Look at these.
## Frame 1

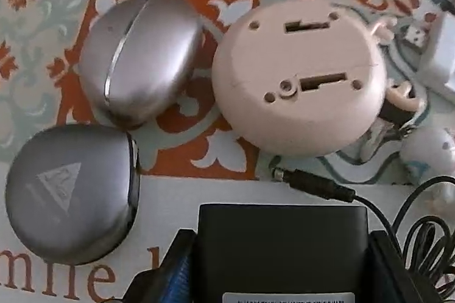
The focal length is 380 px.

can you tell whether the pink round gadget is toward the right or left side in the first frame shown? Right.
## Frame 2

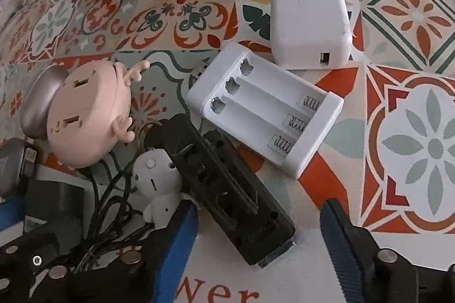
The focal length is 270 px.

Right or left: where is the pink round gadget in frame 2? Left.
